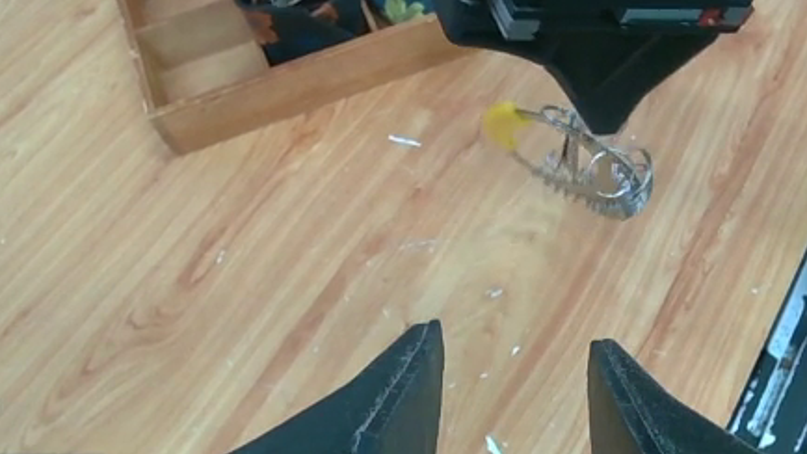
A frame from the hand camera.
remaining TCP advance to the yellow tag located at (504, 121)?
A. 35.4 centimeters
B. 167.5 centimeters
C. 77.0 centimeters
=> A.
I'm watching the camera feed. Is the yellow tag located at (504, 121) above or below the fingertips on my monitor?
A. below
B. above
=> B.
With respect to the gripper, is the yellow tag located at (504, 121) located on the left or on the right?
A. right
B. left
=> B.
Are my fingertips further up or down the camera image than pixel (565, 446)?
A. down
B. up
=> B.
